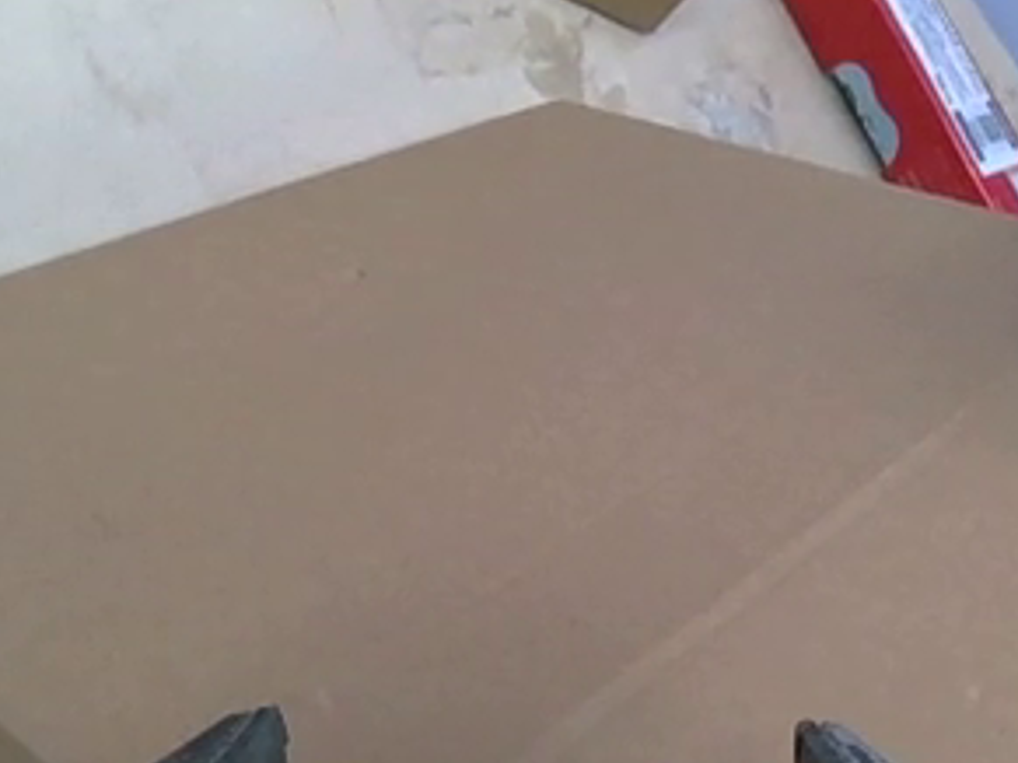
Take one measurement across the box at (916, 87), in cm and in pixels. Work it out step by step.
True span ≈ 5.4 cm
Opposite edges: (859, 121), (970, 56)
Apparent span = √((970 - 859)² + (121 - 56)²) = 129 px
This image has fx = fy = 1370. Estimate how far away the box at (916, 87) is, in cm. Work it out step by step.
Depth = focal length × true span / apparent span = 1370 × 5.4 / 129 = 57.3 cm
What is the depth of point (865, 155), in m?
0.584
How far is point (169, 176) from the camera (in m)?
0.392
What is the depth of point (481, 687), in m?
0.192
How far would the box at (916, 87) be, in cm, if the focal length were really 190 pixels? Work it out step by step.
Depth = focal length × true span / apparent span = 190 × 5.4 / 129 = 8.0 cm
